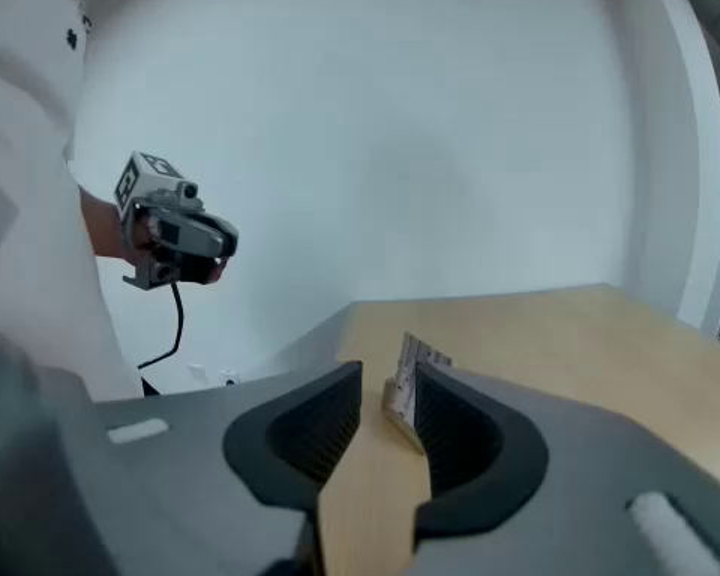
From the camera, how far is the spot at pixel (524, 60)?
1) 169 millimeters
2) 362 millimeters
Answer: 2
What depth does the camera see the spot at pixel (375, 204) at?
1) 361 millimeters
2) 593 millimeters
Answer: 2
Where along the depth axis is the spot at pixel (543, 98), counting from the camera?
1) 399 millimeters
2) 604 millimeters
Answer: 1
Would you say the spot at pixel (371, 426) lies more than 600 millimeters from where the camera is?
1) Yes
2) No
Answer: 2
How far apart, point to point, are the spot at pixel (267, 335) and the spot at pixel (257, 366)?
1) 389 millimeters
2) 179 millimeters
Answer: 2
